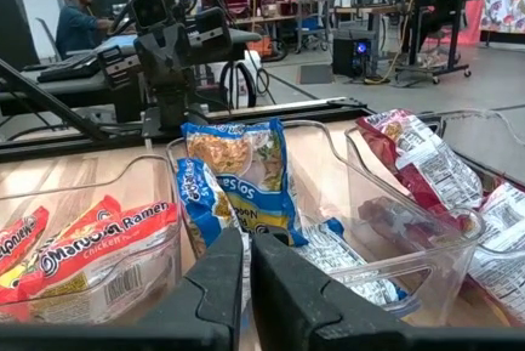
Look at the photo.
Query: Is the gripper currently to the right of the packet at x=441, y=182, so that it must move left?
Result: No.
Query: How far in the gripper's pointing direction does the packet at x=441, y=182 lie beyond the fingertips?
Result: Roughly 16.9 cm.
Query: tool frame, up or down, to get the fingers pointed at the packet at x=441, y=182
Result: Down.
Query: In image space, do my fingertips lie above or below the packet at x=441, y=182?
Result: Below.
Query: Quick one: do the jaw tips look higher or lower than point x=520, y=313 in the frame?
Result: Higher.
